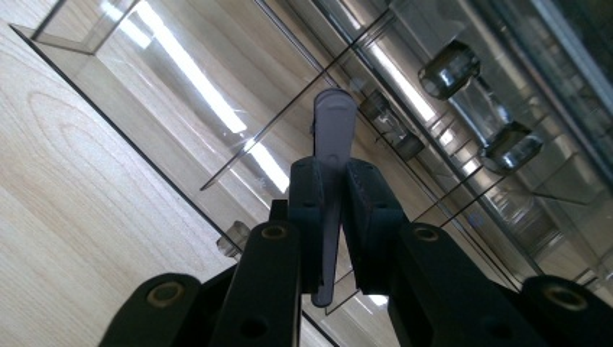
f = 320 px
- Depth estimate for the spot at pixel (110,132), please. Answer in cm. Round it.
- 16 centimetres.
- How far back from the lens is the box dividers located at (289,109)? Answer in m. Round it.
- 0.16 metres.
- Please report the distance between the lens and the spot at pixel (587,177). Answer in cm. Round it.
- 17 centimetres.
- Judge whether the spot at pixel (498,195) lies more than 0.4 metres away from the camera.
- No.
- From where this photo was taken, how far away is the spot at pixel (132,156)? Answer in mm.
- 163 millimetres.
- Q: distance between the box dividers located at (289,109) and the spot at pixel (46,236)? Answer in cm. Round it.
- 15 centimetres.
